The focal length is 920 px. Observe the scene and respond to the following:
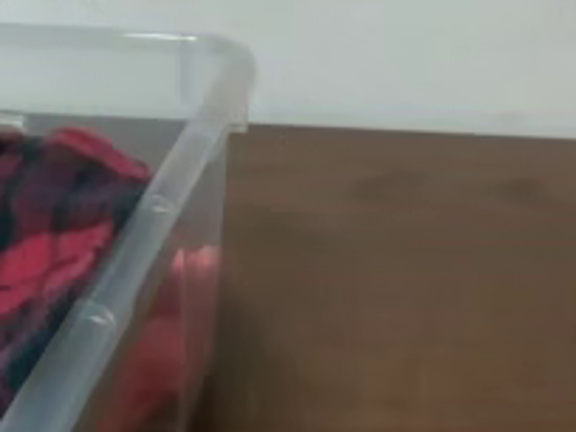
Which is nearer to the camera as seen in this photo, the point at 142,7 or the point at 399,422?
the point at 399,422

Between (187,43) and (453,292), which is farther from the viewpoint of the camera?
(453,292)

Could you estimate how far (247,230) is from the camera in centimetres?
50.2

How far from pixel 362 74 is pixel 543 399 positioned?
277 mm

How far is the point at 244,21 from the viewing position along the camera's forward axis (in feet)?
1.914

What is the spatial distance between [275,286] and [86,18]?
0.801 ft

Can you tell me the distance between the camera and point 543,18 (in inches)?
22.30

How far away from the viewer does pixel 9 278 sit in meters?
0.199

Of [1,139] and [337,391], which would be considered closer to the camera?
[1,139]

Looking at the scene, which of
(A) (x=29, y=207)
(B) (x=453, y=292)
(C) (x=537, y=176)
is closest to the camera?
(A) (x=29, y=207)

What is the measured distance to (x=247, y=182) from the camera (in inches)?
21.69

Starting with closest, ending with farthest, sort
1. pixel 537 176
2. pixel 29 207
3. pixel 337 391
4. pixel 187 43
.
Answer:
pixel 29 207, pixel 187 43, pixel 337 391, pixel 537 176

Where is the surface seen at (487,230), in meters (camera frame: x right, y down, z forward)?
(0.110, 0.008, 0.507)

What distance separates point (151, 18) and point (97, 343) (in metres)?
0.439

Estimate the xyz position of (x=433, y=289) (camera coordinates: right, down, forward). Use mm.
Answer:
(72, 37, 455)

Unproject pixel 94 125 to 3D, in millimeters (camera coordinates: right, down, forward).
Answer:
(-78, -36, 373)

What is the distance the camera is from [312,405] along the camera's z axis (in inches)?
14.81

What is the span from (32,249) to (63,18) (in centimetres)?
41.6

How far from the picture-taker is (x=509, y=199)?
1.764 feet

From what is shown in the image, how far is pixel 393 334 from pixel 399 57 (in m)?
0.229

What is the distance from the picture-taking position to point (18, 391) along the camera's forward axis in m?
0.169

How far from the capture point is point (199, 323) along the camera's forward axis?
1.171 feet
